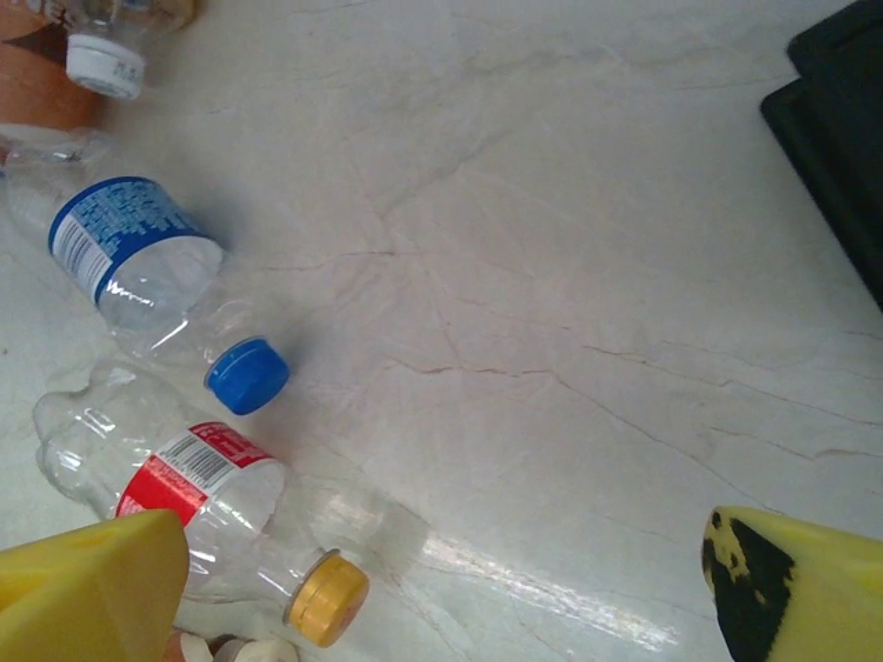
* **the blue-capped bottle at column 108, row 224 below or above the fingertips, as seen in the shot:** above
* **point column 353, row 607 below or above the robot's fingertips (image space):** below
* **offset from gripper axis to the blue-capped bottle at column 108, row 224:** 13.7cm left / 1.5cm up
